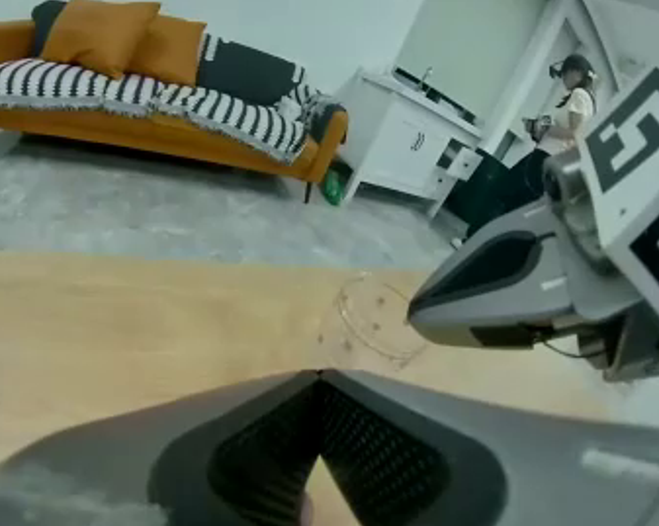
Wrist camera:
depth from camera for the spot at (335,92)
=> about 153.7 cm
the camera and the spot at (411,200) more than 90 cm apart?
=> yep
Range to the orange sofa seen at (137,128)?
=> about 82.4 cm
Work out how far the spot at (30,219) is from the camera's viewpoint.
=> about 62.0 cm
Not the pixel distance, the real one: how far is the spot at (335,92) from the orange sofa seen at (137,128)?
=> about 113.1 cm
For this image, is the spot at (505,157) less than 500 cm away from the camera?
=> yep
